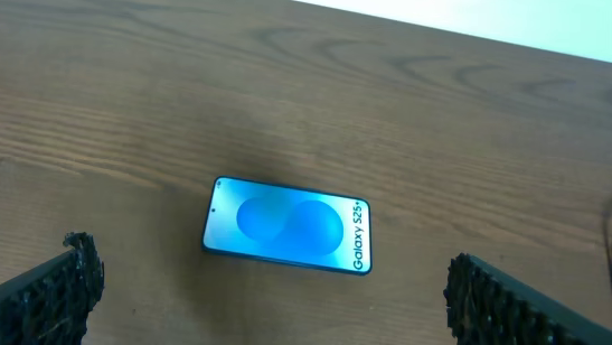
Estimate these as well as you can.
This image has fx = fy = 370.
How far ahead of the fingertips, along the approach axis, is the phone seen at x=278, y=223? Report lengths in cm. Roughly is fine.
20
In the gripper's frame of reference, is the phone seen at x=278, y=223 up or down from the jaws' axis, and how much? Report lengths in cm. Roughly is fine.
down 15
